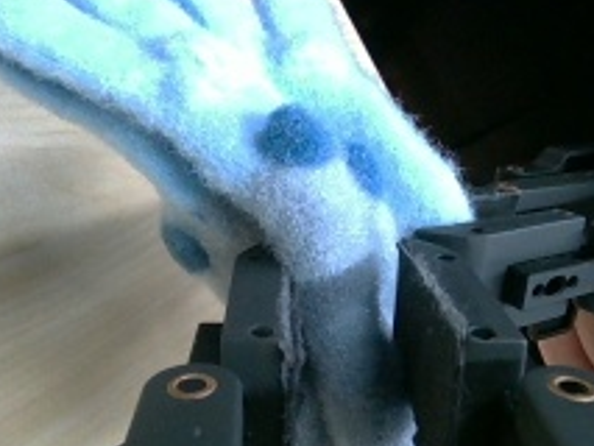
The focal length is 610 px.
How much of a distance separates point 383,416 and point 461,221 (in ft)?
0.14

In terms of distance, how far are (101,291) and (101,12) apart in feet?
0.31

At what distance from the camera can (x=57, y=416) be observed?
5.72 inches

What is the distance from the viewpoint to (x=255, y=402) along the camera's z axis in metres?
0.07

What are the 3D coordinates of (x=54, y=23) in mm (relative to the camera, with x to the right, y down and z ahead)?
(-37, -30, 92)

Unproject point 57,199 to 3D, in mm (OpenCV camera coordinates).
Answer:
(-69, -7, 173)

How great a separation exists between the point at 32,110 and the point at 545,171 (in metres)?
0.15

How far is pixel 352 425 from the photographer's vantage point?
9.4 cm

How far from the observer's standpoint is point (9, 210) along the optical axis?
0.16m

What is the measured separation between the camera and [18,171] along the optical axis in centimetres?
16.7

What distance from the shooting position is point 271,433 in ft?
0.23

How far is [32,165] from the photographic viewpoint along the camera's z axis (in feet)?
0.56

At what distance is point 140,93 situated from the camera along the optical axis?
90 millimetres

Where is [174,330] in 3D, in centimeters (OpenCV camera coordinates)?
(-3.8, 3.4, 18.7)

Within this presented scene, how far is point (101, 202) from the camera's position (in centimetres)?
18.6

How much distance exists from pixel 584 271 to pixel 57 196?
0.14 metres
